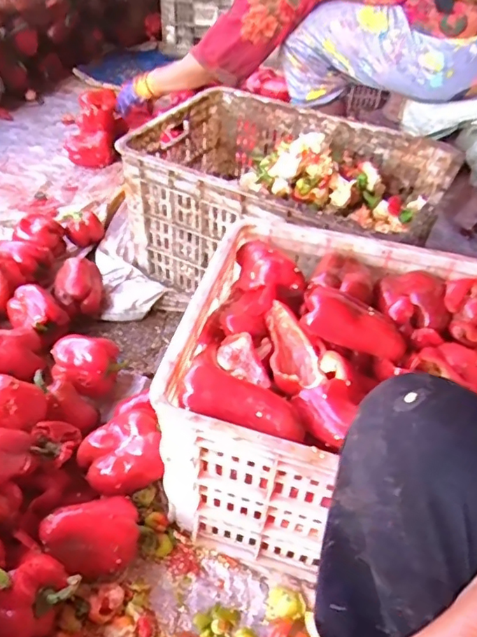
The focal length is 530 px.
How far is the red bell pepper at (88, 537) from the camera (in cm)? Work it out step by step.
Edges: (38, 534), (139, 534)
True size: about 12.1 cm
Apparent size = 139 - 38 = 101 px
Depth = focal length * true size / apparent size = 530 * 12.1 / 101 = 63.5 cm
